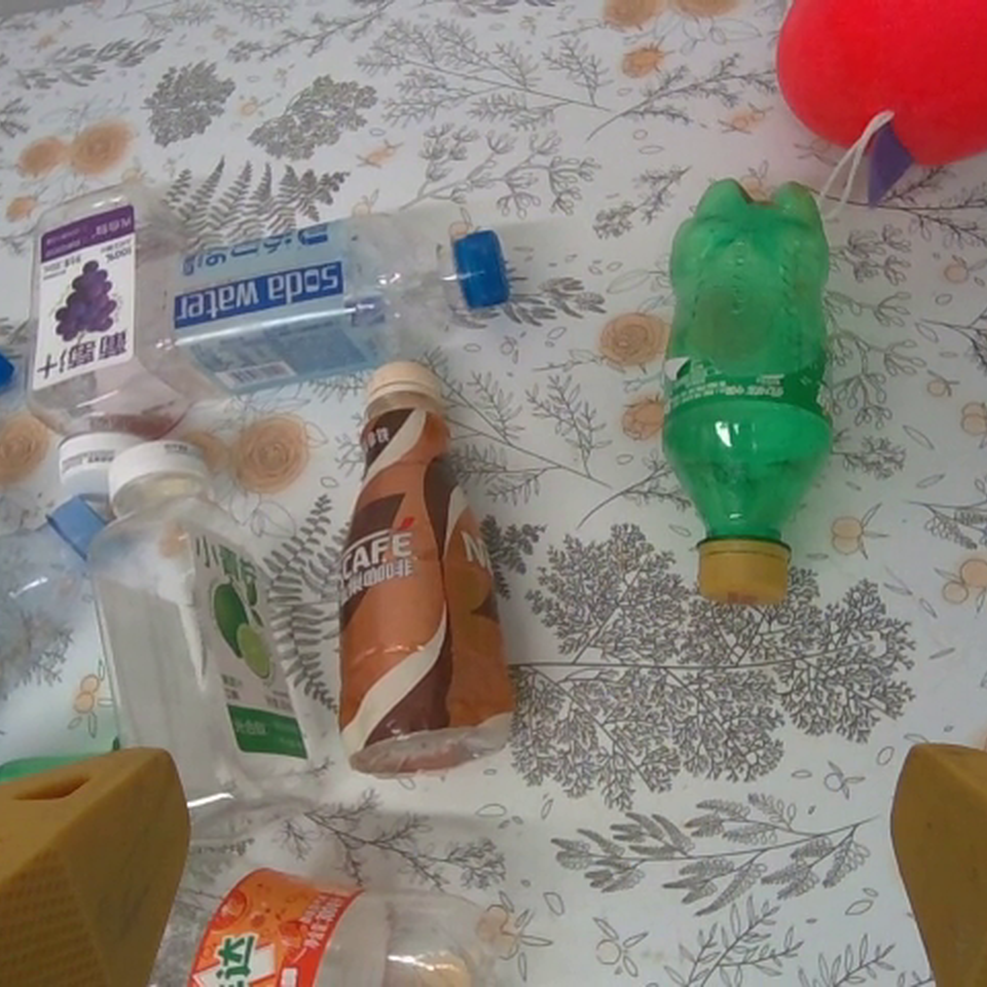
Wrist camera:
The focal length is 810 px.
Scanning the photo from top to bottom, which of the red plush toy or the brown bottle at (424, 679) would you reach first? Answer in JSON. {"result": "the red plush toy"}
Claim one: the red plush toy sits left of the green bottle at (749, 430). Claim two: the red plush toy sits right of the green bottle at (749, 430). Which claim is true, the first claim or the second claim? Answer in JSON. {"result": "the second claim"}
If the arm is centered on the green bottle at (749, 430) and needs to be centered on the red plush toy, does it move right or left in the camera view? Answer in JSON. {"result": "right"}
